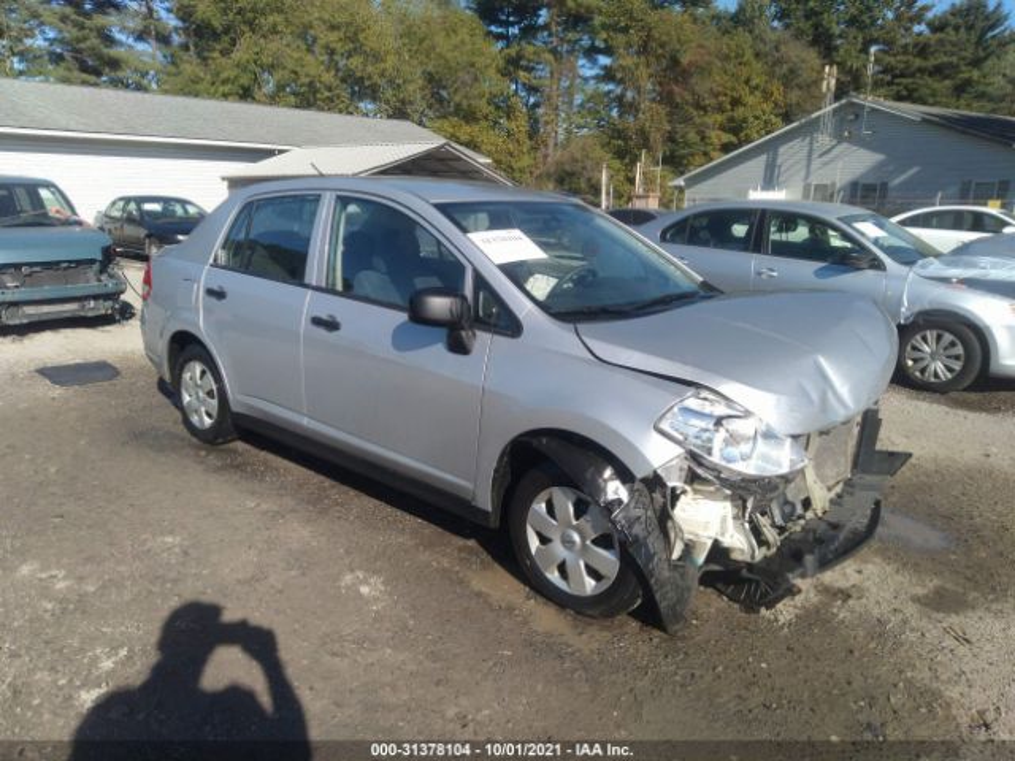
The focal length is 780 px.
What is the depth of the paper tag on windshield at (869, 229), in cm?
771.5
